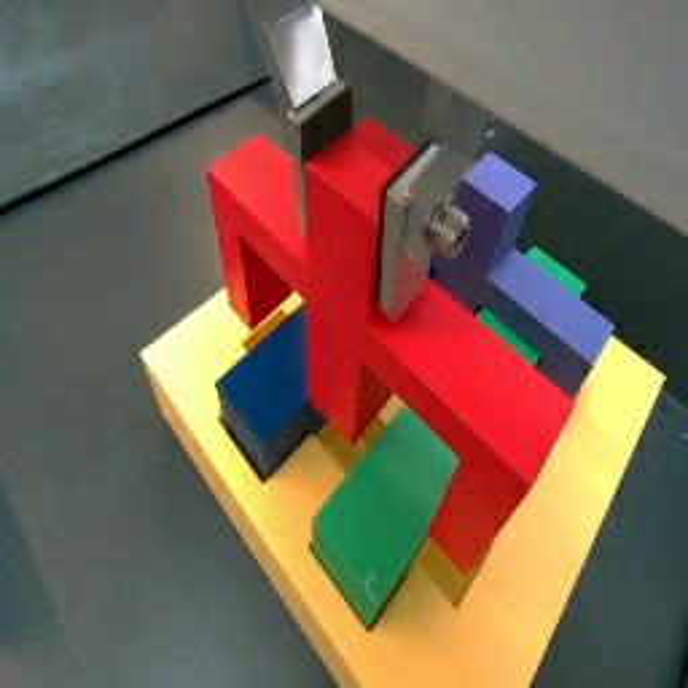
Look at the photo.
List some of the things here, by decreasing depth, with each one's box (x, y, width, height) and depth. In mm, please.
green block: [527, 247, 59, 49], 263 mm
green block: [476, 309, 64, 57], 240 mm
blue block: [433, 153, 180, 242], 234 mm
purple block: [484, 250, 129, 145], 216 mm
purple block: [433, 153, 102, 159], 214 mm
blue block: [215, 306, 110, 175], 200 mm
yellow board: [142, 293, 522, 395], 186 mm
green block: [312, 408, 145, 221], 175 mm

